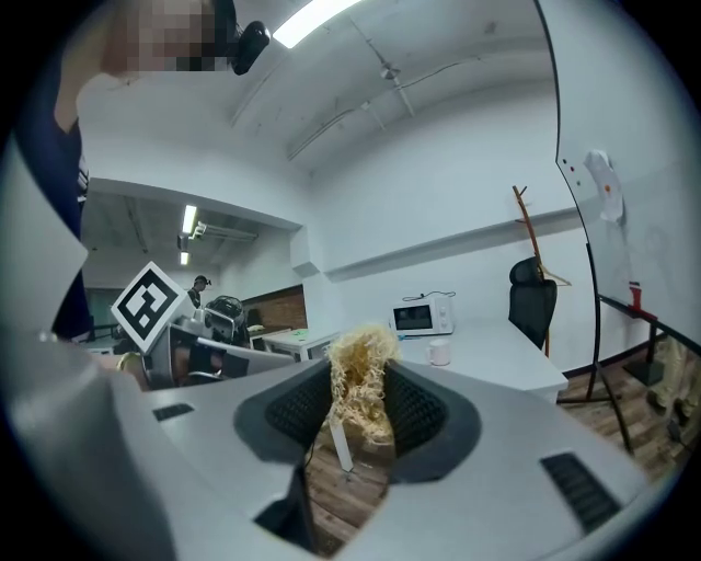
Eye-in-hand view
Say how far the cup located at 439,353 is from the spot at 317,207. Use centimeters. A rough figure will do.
227 cm
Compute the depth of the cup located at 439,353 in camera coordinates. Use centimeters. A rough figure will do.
58 cm
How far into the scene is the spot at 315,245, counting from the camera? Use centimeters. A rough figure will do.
209 cm
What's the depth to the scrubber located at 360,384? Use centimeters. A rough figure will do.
10 cm
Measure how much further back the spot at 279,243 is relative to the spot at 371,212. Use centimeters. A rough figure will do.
120 cm
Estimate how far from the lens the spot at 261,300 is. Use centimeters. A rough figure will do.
349 cm
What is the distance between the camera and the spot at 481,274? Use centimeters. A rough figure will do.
118 cm
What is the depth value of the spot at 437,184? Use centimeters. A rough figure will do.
129 cm
